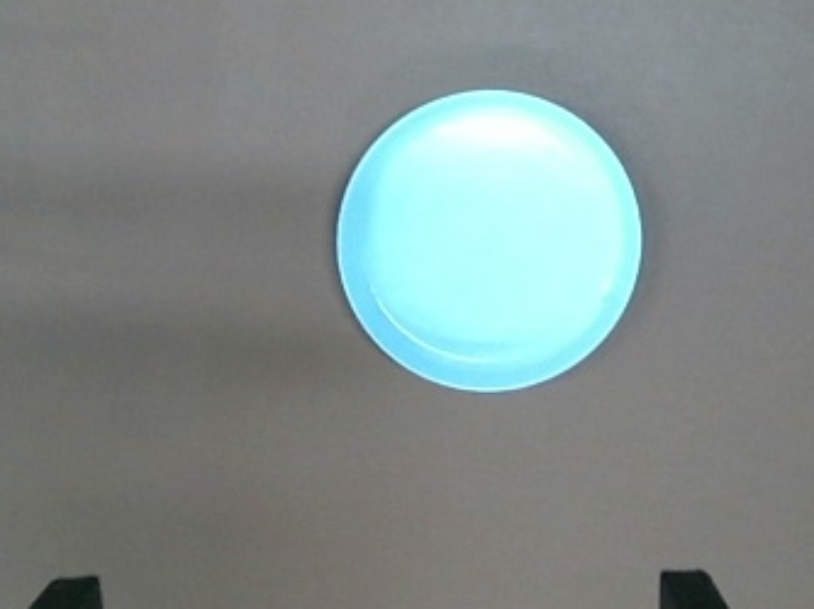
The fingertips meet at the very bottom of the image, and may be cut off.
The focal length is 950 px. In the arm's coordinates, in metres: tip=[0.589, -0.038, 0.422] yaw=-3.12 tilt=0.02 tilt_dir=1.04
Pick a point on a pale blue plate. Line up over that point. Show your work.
Pale blue plate: pixel (488, 242)
Spot straight below the gripper: (429, 249)
Gap right in the image ≈ 0.038 m
Gap up in the image ≈ 0.004 m
Image right, in the arm's axes = (cos(yaw), sin(yaw)) = (cos(-3.12), sin(-3.12)) = (-1.000, -0.022)
Image up, in the arm's axes = (-sin(yaw), cos(yaw)) = (0.022, -1.000)
Move = gap right × image right + gap up × image up = 0.038 × (-1.000, -0.022) + 0.004 × (0.022, -1.000) = (-0.038, -0.005) m
New position = tip + move = (0.589, -0.038) + (-0.038, -0.005) = (0.551, -0.043) m
Distance to move = √((-0.038)² + (-0.005)²) = 0.038 m
Lined up to begin with (within 0.02 m)? 0.038 ≥ 0.02, so no
